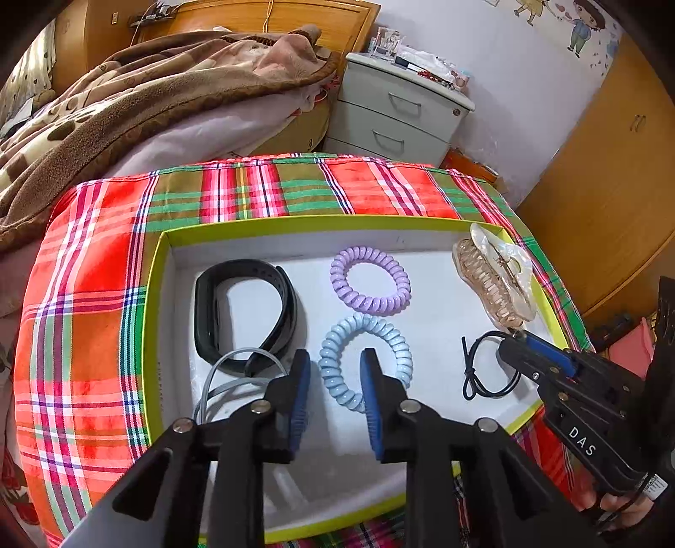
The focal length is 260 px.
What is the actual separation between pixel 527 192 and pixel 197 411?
1541 millimetres

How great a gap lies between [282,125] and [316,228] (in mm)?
505

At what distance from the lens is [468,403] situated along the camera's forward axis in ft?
0.457

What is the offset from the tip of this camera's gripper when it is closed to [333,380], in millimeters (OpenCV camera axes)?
(0, 11, -5)

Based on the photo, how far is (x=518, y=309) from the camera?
0.153 meters

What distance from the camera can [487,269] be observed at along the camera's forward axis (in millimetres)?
172

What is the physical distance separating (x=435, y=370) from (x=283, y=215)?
0.488 feet

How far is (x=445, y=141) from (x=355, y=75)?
1.122ft

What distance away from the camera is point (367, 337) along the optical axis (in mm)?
147

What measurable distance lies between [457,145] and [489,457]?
1188mm

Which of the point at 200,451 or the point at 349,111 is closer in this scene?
the point at 200,451

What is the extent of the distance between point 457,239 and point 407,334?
104 mm

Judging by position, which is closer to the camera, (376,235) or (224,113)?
(376,235)

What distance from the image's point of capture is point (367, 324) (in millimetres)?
147

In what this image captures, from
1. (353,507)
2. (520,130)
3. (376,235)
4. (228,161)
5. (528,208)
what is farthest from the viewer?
(528,208)

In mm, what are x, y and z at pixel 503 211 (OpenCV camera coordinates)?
(243, -112, 301)

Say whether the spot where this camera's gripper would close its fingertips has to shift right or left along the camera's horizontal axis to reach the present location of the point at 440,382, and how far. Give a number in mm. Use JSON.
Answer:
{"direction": "right", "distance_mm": 65}

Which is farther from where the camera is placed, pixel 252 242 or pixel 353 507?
pixel 252 242

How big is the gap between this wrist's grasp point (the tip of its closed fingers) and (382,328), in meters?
0.035

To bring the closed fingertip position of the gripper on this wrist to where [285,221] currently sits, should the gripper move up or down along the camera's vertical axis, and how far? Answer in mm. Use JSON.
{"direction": "up", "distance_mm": 74}

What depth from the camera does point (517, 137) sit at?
0.838 metres

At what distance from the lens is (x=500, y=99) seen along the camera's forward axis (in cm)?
74.2

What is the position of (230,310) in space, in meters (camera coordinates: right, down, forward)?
(-0.058, 0.012, 0.136)

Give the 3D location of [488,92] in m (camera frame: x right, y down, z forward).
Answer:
(0.687, -0.876, 0.746)

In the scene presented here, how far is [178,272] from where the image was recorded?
13.2cm

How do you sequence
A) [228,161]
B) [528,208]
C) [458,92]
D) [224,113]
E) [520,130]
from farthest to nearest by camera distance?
[528,208] > [520,130] > [458,92] > [224,113] > [228,161]

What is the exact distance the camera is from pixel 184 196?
0.170m
